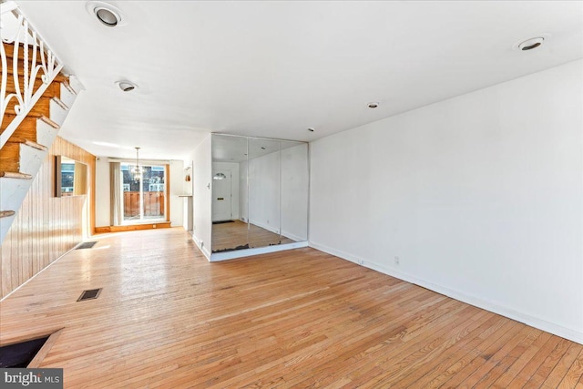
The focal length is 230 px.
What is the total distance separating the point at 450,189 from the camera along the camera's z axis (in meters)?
2.99

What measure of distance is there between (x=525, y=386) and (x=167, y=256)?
5417 millimetres

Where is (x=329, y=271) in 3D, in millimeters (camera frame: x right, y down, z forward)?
(653, 1321, 3980)

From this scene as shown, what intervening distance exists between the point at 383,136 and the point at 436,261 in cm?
206

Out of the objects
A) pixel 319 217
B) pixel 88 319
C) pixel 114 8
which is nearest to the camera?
pixel 114 8

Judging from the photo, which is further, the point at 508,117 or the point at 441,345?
the point at 508,117

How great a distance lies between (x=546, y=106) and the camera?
230 centimetres

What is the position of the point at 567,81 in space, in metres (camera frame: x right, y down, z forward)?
(2.62, -1.08, 2.20)

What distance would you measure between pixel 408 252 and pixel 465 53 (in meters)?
2.57

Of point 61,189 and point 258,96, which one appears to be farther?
point 61,189

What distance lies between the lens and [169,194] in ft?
27.9

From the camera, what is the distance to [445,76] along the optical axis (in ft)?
7.94

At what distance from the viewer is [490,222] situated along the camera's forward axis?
2656mm

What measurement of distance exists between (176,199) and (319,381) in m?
8.34

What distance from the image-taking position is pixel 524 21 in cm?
162

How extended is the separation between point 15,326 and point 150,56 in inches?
122

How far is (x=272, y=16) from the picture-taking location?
154 cm

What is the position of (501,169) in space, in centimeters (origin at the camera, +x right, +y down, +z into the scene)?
(235, -28, 258)

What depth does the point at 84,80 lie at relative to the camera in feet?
7.68

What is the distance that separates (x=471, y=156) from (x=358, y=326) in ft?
7.88

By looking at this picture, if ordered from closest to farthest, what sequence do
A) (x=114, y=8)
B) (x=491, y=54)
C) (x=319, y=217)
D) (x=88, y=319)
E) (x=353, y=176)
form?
(x=114, y=8) < (x=491, y=54) < (x=88, y=319) < (x=353, y=176) < (x=319, y=217)

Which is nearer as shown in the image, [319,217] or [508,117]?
[508,117]

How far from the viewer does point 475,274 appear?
277 centimetres
